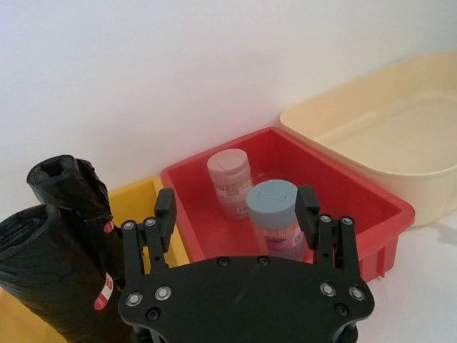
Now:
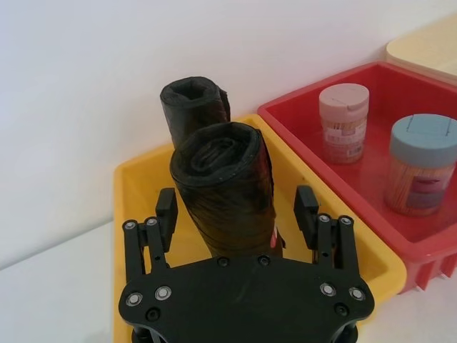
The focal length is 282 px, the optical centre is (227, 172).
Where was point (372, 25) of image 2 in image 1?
[269, 96]
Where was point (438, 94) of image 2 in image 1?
[308, 159]
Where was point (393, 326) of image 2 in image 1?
out of view
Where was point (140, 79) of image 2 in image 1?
[42, 150]
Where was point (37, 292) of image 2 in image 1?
out of view
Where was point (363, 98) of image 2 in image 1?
[240, 163]
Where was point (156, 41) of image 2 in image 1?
[55, 118]
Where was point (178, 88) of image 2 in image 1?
[48, 165]
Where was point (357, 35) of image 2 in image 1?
[256, 104]
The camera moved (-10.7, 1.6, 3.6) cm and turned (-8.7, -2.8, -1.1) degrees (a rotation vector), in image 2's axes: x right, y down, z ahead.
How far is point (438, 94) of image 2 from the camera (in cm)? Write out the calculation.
In image 1: (308, 159)
Lens distortion: small
With the camera's turn undone = (308, 159) rotated by (8.7, 2.8, 1.1) degrees = (325, 117)
Parallax in x = 325 - 438 = -113 px
Pixels from centre = 325 - 227 = 98 px
Depth = (focal length * move right - pixels from centre * move ahead) / parallax = (282 * (-10.7) - 98 * 3.6) / (-113) = (-3017.4 - 352.8) / (-113) = -3370.2 / (-113) = 29.8 cm
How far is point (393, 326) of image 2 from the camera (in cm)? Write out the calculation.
In image 1: out of view, so can't triangulate
Estimated depth ≈ 20.7 cm
